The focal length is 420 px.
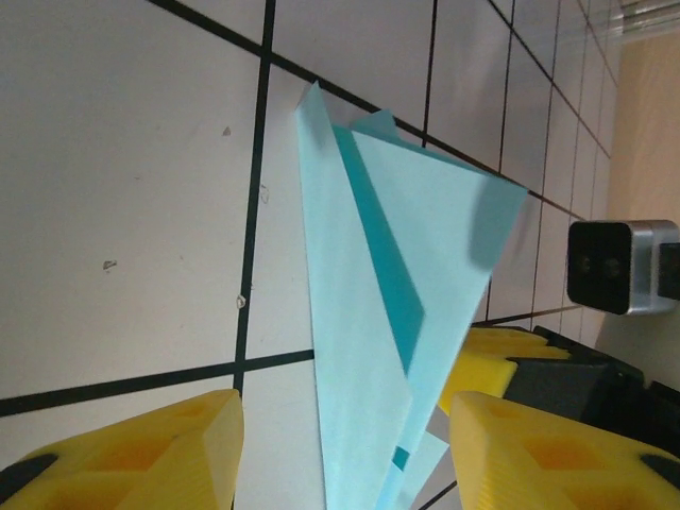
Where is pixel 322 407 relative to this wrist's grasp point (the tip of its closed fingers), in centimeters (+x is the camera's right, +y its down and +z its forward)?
(-0.7, 2.4, 6.8)

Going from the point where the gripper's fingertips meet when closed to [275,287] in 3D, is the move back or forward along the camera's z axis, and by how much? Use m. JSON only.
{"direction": "forward", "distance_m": 0.049}

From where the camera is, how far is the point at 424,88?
0.20m

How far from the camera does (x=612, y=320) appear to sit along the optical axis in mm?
203

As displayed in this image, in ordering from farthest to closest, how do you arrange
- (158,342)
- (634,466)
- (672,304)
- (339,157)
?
(672,304) → (339,157) → (158,342) → (634,466)

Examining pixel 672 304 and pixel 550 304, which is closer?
pixel 672 304

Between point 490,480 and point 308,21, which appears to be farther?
point 308,21

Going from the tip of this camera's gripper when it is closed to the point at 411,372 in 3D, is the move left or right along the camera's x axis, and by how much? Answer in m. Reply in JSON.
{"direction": "right", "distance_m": 0.021}

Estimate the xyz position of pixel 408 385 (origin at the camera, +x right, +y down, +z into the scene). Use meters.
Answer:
(0.022, 0.039, 0.129)

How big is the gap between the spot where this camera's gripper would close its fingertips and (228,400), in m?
0.03

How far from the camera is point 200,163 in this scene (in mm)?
119

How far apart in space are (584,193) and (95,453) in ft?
1.74

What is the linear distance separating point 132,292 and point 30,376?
2.8cm

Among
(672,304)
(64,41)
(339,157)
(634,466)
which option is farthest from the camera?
(672,304)

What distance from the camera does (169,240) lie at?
11.4 centimetres

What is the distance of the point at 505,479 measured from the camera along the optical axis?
65 mm

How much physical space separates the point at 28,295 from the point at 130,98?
0.05 meters

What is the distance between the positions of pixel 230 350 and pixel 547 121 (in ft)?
1.12

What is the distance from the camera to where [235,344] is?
132mm

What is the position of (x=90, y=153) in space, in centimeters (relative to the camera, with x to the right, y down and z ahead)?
(-5.8, -2.4, 9.8)

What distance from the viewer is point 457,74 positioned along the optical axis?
0.23 m

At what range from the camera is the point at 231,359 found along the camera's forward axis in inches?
5.18

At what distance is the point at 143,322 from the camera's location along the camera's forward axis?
110 mm

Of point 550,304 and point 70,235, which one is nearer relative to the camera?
point 70,235

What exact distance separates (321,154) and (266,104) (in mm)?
24

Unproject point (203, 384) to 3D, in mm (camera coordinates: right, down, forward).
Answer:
(-40, 38, 125)
